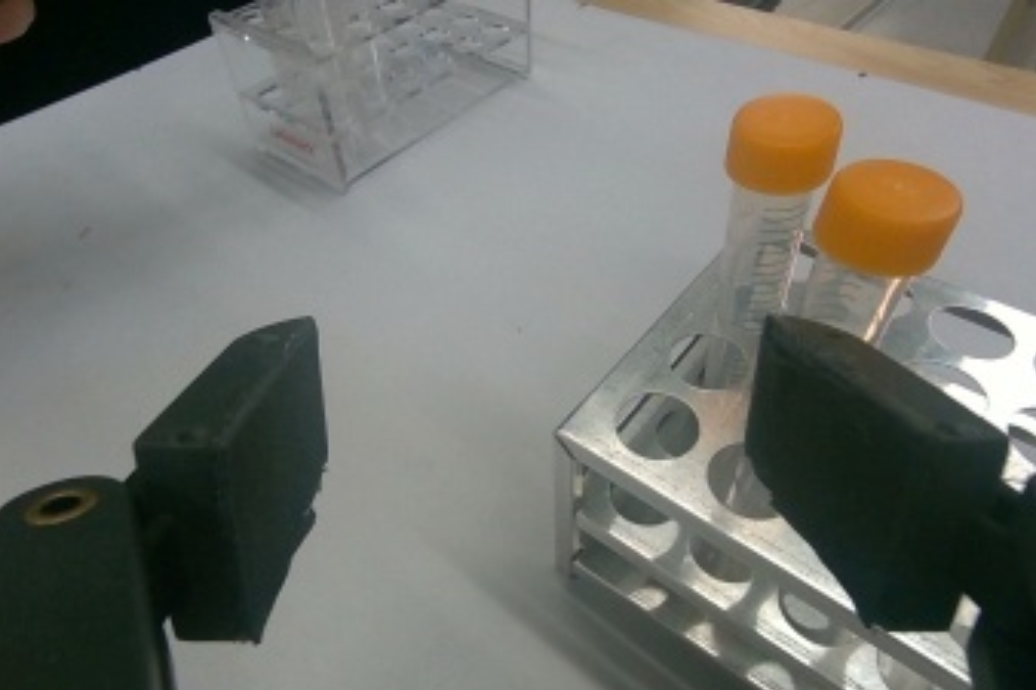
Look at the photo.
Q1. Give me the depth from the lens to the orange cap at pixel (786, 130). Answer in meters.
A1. 0.129 meters.

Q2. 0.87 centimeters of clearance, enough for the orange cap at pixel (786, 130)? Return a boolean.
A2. false

